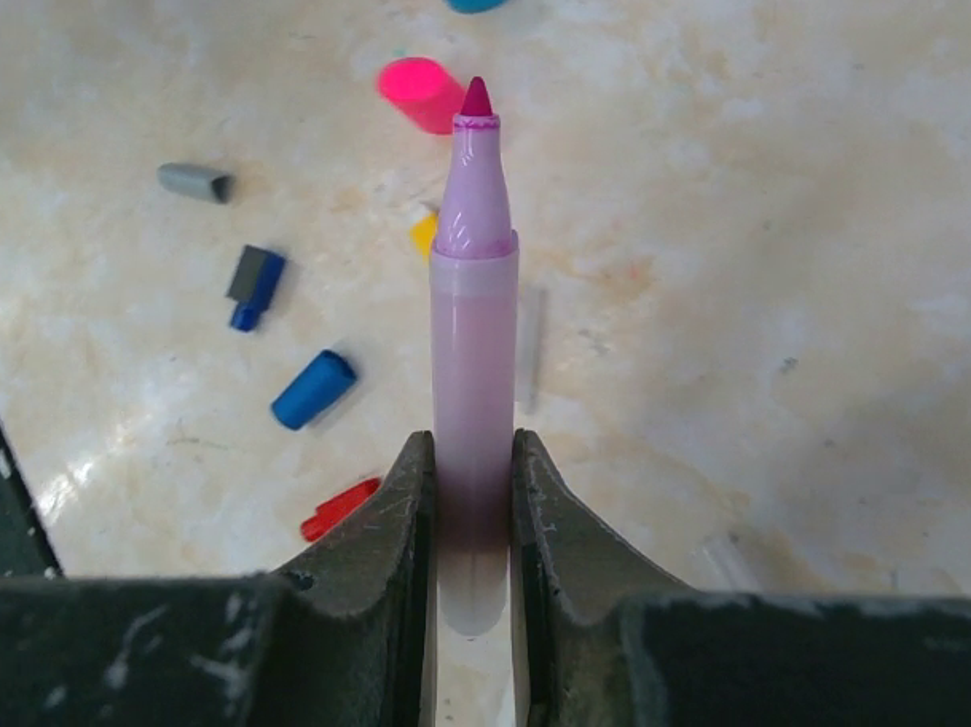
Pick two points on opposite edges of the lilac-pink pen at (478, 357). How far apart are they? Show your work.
Actual span ≈ 1.3 cm
Endpoints: (432, 357), (514, 357)
Apparent span = 514 - 432 = 82 px
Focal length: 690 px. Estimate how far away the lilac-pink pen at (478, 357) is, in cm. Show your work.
Distance from the camera = focal length · actual span / apparent span = 690 · 1.3 / 82 = 10.9 cm
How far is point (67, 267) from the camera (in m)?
0.32
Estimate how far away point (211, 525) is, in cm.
28.2
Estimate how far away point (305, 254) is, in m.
0.27
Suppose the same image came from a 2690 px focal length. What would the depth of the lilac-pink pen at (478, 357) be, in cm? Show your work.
Distance from the camera = focal length · actual span / apparent span = 2690 · 1.3 / 82 = 42.6 cm
